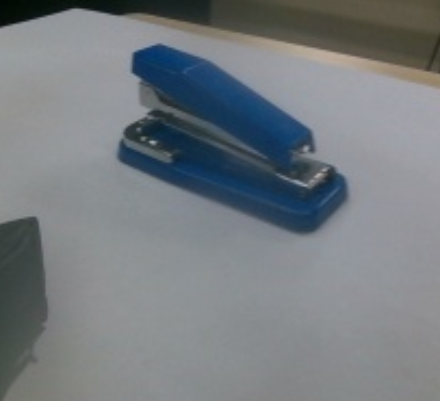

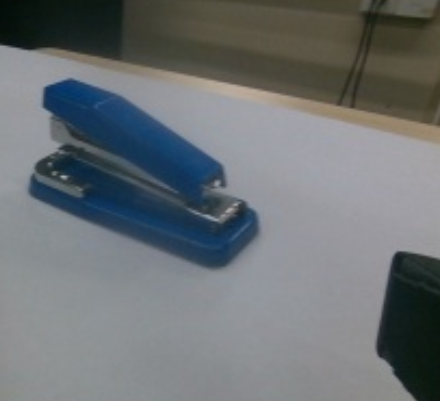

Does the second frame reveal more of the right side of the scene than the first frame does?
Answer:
Yes
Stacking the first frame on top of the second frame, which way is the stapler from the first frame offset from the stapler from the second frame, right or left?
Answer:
Right
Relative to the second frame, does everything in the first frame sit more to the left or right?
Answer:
Right
